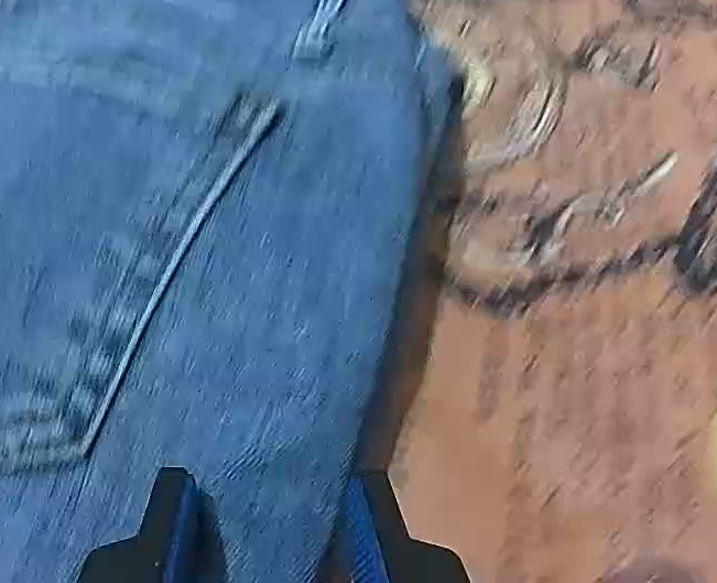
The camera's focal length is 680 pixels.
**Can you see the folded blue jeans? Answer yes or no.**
Yes.

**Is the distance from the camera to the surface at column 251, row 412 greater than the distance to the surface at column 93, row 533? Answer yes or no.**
Yes.

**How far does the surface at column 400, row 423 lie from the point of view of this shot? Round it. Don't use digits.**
Seventeen centimetres.

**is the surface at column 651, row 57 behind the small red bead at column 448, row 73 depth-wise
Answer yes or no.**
No small red bead visible.

